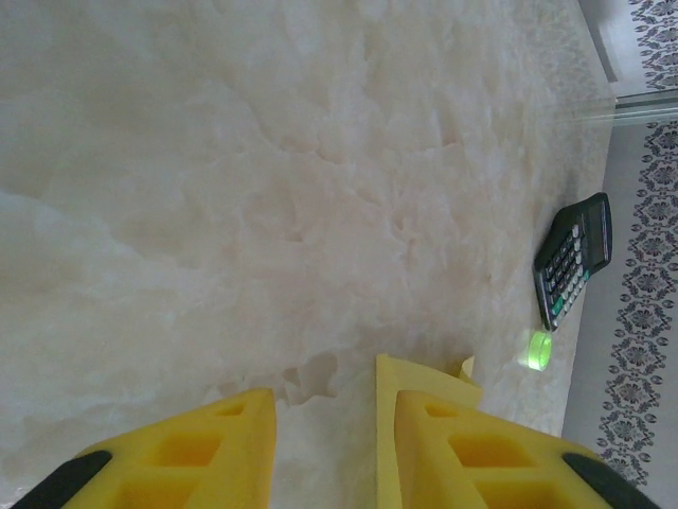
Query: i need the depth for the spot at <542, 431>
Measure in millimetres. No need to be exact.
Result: The spot at <542, 431> sits 565 millimetres from the camera.
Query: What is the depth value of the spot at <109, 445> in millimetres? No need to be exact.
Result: From where the picture was taken, the spot at <109, 445> is about 67 millimetres away.
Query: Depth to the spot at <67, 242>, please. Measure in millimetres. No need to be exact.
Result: The camera is separated from the spot at <67, 242> by 133 millimetres.
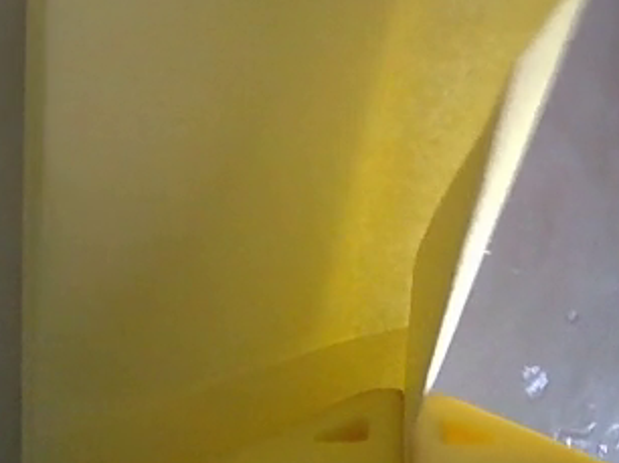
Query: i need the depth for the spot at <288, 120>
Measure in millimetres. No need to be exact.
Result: The spot at <288, 120> sits 103 millimetres from the camera.
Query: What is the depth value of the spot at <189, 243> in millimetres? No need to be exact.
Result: From where the picture was taken, the spot at <189, 243> is about 94 millimetres away.
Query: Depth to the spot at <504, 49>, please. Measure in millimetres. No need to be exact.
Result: The camera is separated from the spot at <504, 49> by 134 millimetres.
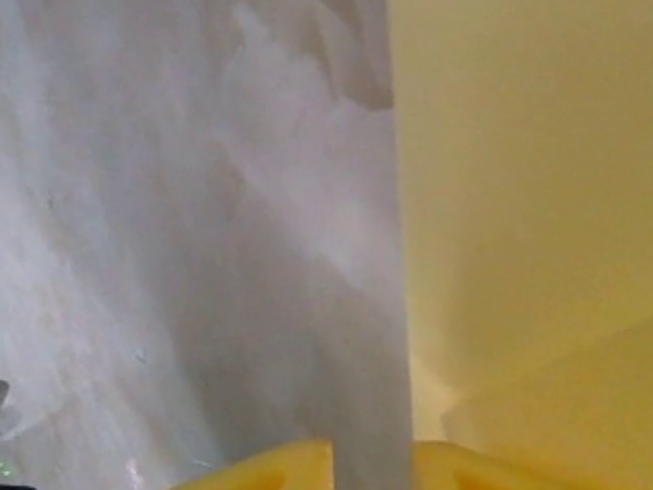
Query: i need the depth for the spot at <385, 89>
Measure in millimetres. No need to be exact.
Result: The spot at <385, 89> sits 113 millimetres from the camera.
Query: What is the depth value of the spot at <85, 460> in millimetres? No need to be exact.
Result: From where the picture was taken, the spot at <85, 460> is about 264 millimetres away.
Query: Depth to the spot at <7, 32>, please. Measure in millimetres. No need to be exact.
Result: The camera is separated from the spot at <7, 32> by 232 millimetres.
